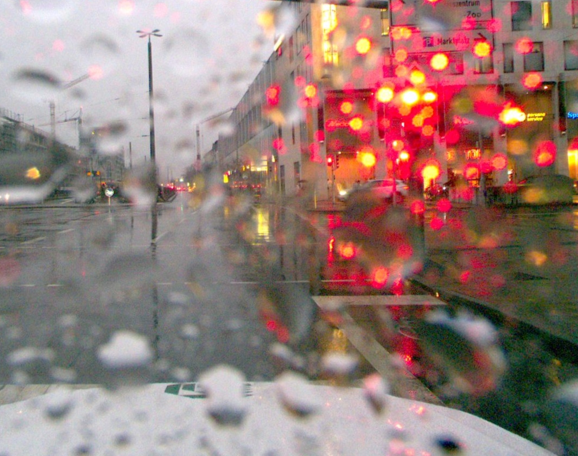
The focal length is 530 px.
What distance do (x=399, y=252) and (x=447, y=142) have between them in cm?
3812

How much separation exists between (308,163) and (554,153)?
21850mm

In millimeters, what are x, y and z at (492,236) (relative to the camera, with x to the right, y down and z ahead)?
(4616, 140, 13497)

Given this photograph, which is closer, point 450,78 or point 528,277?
point 528,277

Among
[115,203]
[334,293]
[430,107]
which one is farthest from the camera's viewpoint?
[430,107]

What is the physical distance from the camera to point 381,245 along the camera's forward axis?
12.4 metres

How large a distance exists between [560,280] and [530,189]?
19081mm

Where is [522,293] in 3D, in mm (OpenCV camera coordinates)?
(2758, 757, 7132)

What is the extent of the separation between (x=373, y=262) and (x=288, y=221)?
47123mm

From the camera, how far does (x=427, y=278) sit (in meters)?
8.66

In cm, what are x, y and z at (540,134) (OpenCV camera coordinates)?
(2211, -856, 5175)

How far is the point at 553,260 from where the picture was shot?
973cm

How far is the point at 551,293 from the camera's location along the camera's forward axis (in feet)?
23.2

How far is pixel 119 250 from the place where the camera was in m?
38.1

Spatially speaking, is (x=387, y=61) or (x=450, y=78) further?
(x=450, y=78)

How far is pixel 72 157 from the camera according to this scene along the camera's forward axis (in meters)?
36.7

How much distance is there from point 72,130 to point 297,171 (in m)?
26.5

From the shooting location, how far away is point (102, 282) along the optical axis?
7.87m

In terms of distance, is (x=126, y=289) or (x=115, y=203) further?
(x=115, y=203)

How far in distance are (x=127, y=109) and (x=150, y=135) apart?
21.4 feet

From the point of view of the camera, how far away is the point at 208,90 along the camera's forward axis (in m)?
54.8

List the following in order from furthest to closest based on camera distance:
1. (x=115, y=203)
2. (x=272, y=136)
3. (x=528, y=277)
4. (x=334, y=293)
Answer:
(x=272, y=136) > (x=115, y=203) > (x=528, y=277) > (x=334, y=293)

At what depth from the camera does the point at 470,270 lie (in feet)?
30.1
